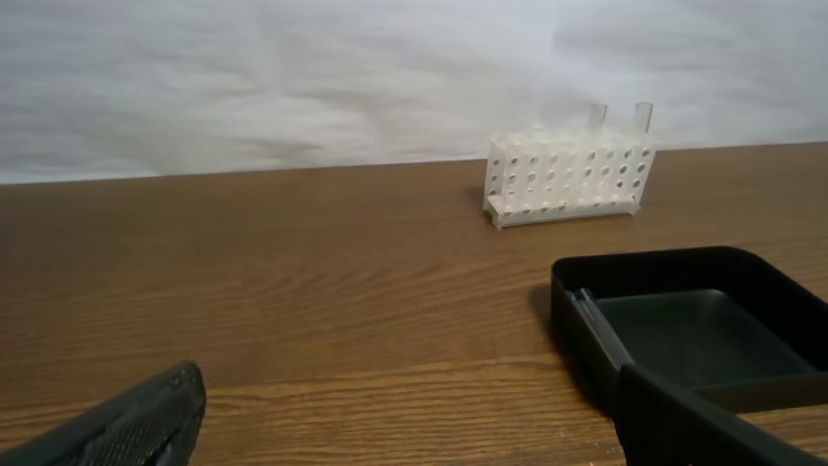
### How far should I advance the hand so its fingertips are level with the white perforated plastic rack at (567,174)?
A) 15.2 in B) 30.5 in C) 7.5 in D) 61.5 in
A)

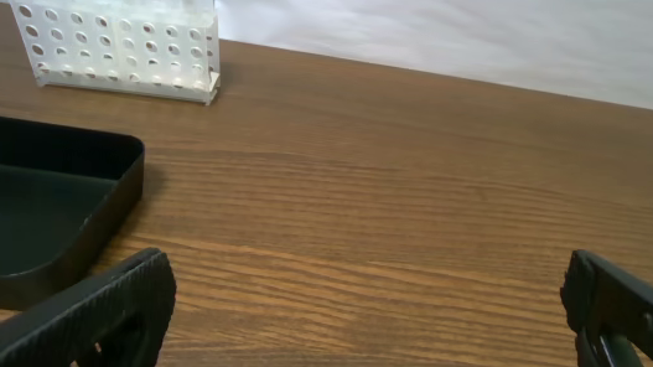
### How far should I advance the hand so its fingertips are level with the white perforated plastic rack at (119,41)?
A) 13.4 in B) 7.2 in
A)

